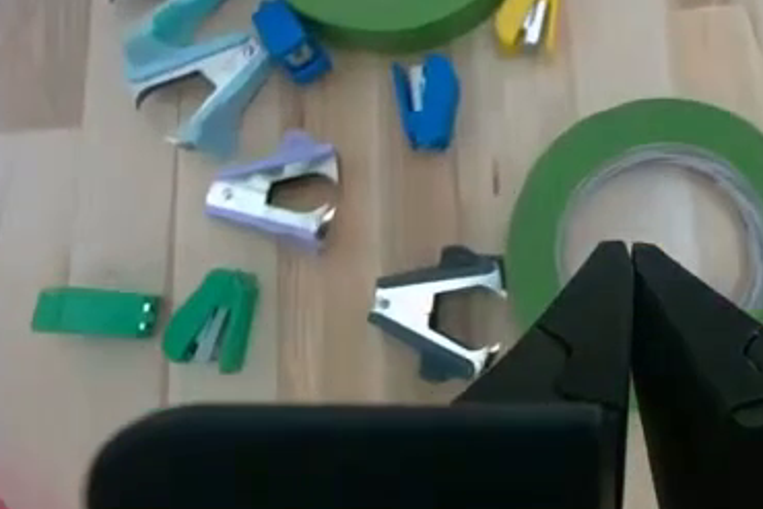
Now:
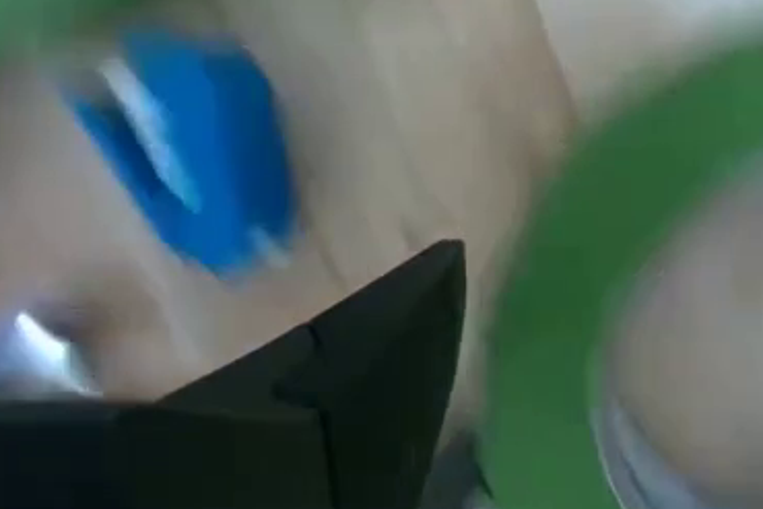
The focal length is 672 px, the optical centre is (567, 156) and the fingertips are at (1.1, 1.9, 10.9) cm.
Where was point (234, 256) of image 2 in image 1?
[425, 143]
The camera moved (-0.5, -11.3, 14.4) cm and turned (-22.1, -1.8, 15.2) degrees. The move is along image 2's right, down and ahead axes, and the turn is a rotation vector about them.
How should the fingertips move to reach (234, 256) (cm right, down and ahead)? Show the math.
In image 1: (425, 143)
Lens distortion: small
Corrected for the turn = (425, 143) rotated by (22.1, 1.8, -15.2) degrees = (403, -88)
Shift in y = -88 − 256 = -344 px
Pixels from centre = -88 − 156 = -244 px
Depth = (focal length × move down − pixels from centre × move ahead) / shift = (672 × (-11.3) − (-244) × 14.4) / (-344) = (-7593.6 − (-3513.6)) / (-344) = -4080 / (-344) = 11.9 cm
Right of the camera = (x − centre x) × depth / focal length = (234 − 567) × 11.9 / 672 = -5.9 cm
Down from the camera = (y − centre y) × depth / focal length = (256 − 156) × 11.9 / 672 = 1.8 cm
Offset = (right, down, depth) − fingertips = (-5.9, 1.8, 11.9) − (1.1, 1.9, 10.9) = (-7.0, -0.1, 1.0) cm
Between the fingers? no
